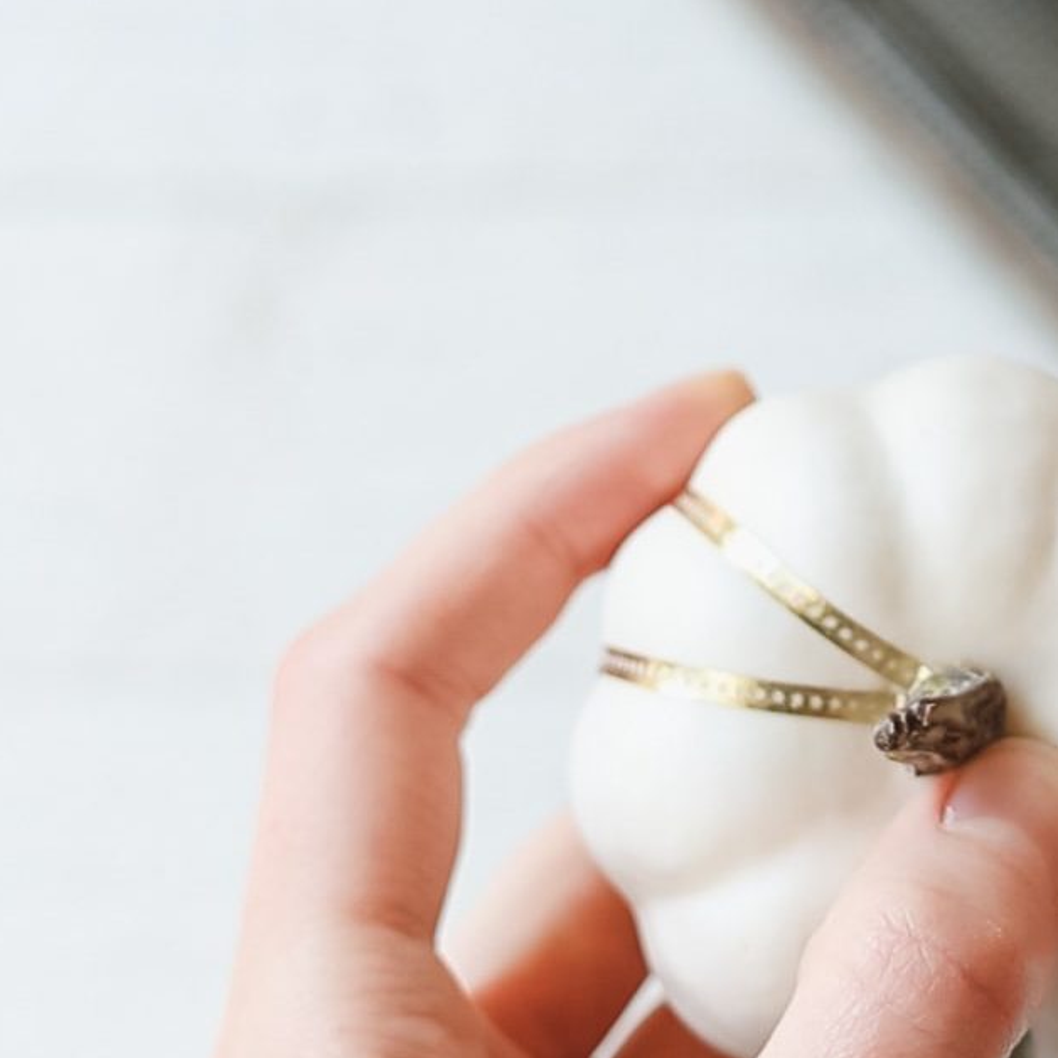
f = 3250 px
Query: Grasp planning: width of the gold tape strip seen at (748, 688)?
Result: Approx. 0.3 centimeters.
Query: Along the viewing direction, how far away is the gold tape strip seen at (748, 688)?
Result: Approx. 31.9 centimeters.
